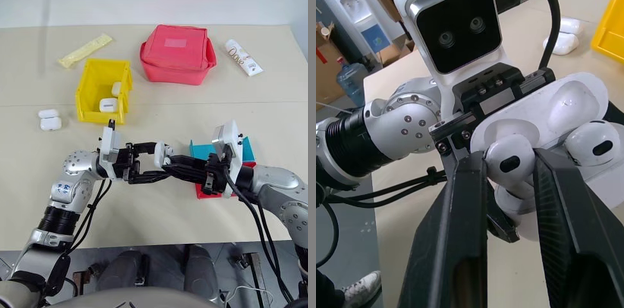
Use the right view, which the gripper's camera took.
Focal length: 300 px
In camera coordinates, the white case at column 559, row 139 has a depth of 117 mm.
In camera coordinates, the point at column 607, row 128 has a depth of 110 mm.
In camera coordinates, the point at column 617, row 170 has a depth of 112 mm.
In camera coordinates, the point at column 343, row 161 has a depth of 264 mm.
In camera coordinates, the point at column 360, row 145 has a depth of 259 mm.
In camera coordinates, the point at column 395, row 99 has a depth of 250 mm.
